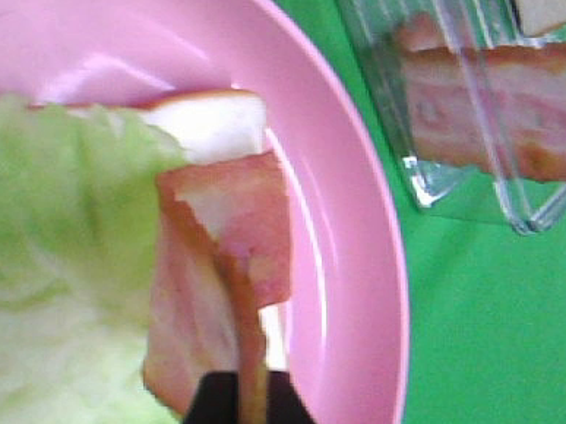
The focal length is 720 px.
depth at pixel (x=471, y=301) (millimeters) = 311
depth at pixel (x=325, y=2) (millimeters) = 257
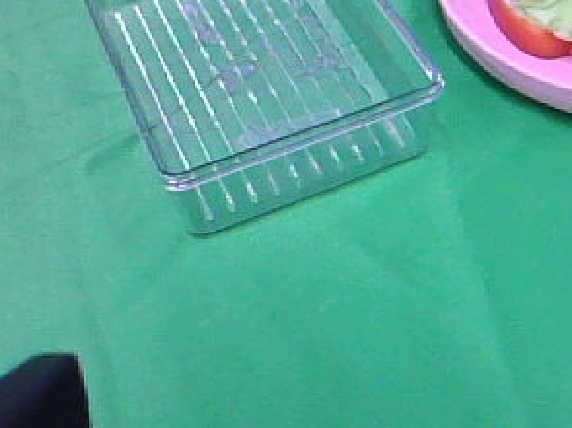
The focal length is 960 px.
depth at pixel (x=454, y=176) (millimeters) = 456
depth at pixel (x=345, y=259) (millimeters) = 433
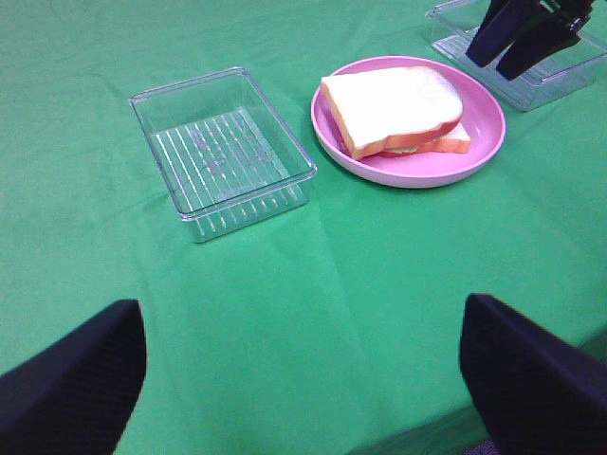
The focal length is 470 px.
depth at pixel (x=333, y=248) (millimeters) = 436
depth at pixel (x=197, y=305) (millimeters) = 398
